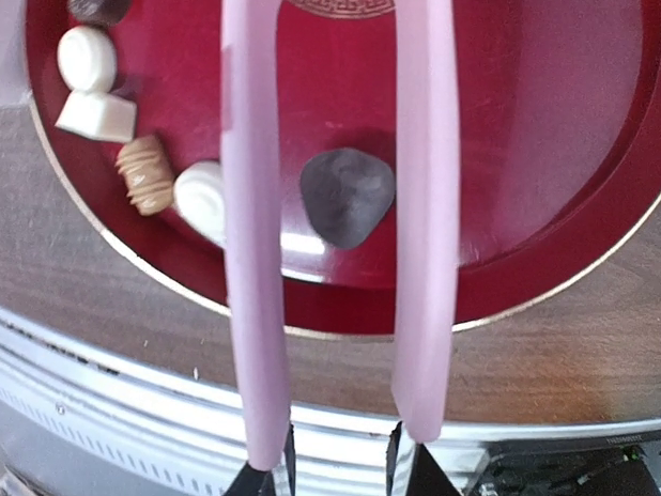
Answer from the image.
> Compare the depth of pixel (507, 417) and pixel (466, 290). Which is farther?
Pixel (507, 417).
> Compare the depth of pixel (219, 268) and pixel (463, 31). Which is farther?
Pixel (219, 268).
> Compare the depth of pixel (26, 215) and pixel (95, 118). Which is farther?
Pixel (26, 215).
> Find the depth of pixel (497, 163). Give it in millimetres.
126 mm.
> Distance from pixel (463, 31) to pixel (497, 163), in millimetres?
52 mm.
